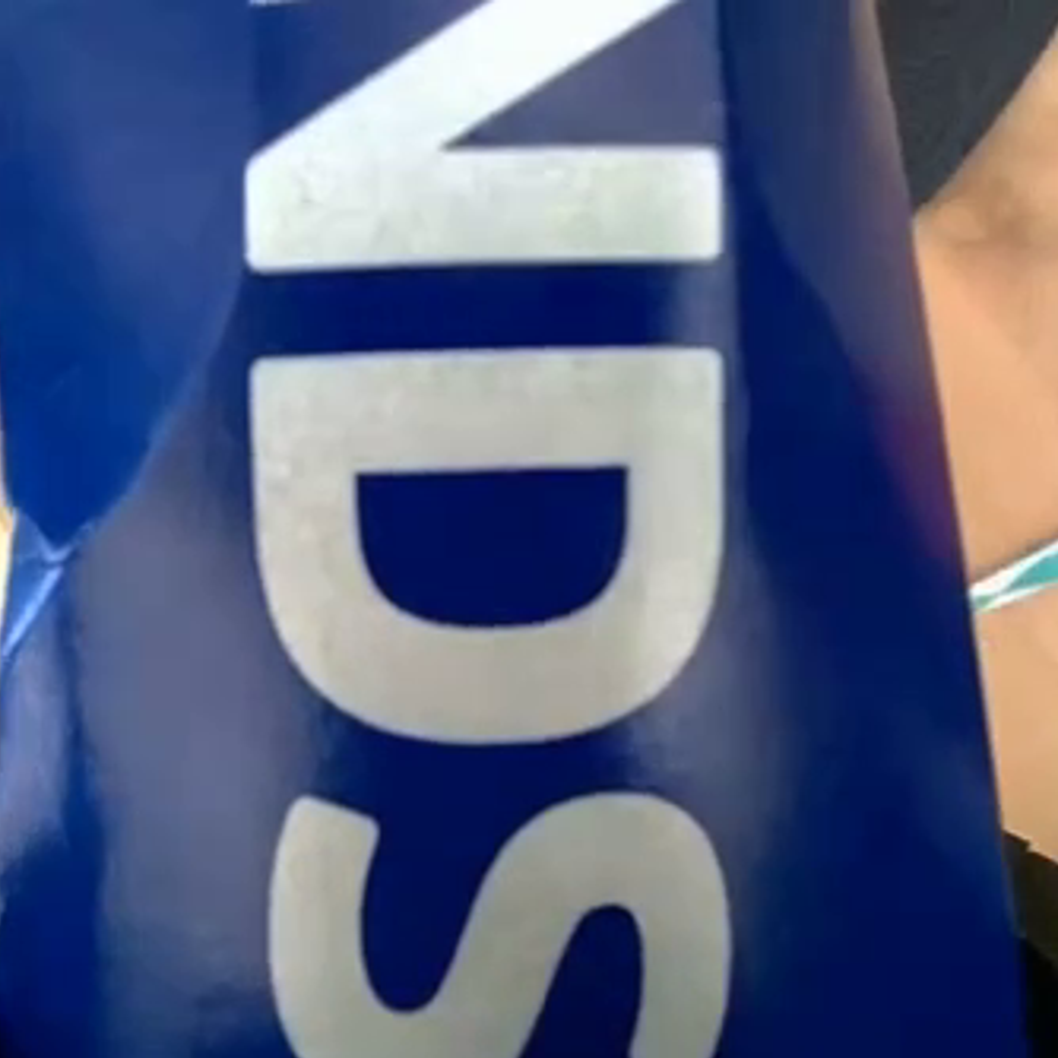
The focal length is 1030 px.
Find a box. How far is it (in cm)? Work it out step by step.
Location: (486, 571)
Opposite edges: (15, 578), (962, 559)
Size in the image = √((962 − 15)² + (578 − 559)²) = 947 px
Actual size ≈ 5.4 cm
Depth = focal length × actual size ÷ size in the image = 1030 × 5.4 ÷ 947 = 5.9 cm
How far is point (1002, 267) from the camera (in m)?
0.302
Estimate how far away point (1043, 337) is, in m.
0.301
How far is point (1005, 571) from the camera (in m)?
0.314
